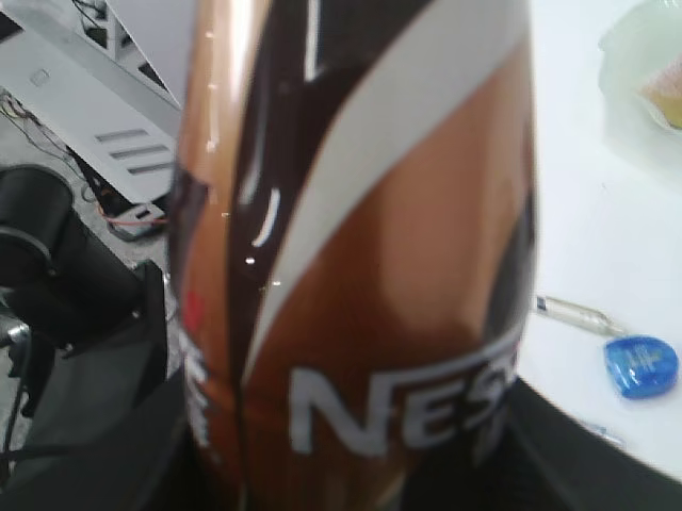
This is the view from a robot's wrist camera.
Input: Could you work out the distance between the spot at pixel [27, 21] and the spot at pixel [19, 55]?
a: 4.3 inches
b: 6.6 inches
c: 2.8 inches
d: 1.9 inches
Output: a
Input: How far is the spot at pixel [402, 470] from me, looking through this camera?
a: 2.7 inches
b: 0.8 inches
c: 1.5 inches
Output: a
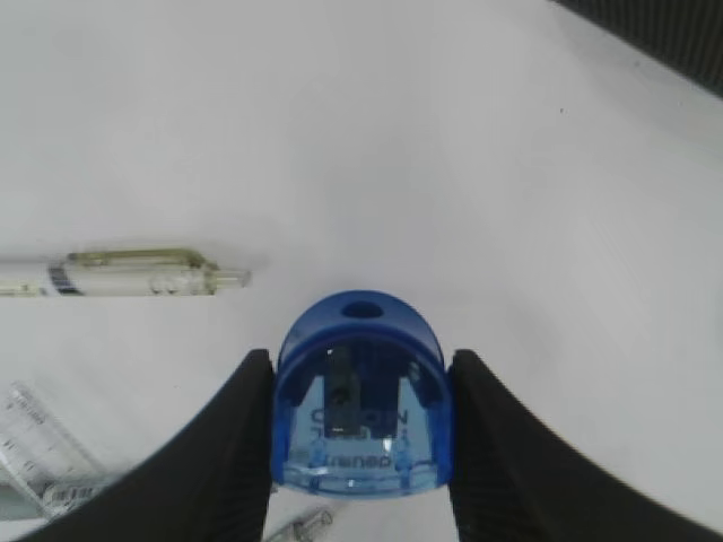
Input: Could you work out the distance between the spot at pixel [644, 501] and the spot at pixel [506, 160]?
a: 5.4 inches
b: 2.5 inches
Output: a
Input: How far is the spot at pixel [627, 407] from me, looking through this camera?
a: 2.2 inches
b: 8.1 inches
c: 5.2 inches
d: 3.4 inches
Output: b
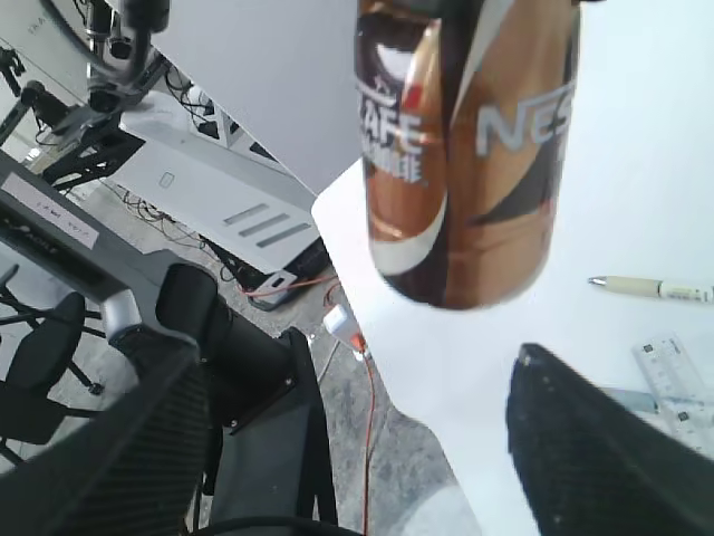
Input: Could you work out the distance between the spot at pixel [671, 431] and the spot at pixel [333, 290]?
a: 32.3 inches
b: 67.0 inches
c: 138.9 inches
d: 287.9 inches
Output: b
Input: How far is the spot at pixel [671, 431] from me, looking through this camera?
a: 13.2 inches
b: 113.0 inches
c: 27.0 inches
d: 55.2 inches
Output: a
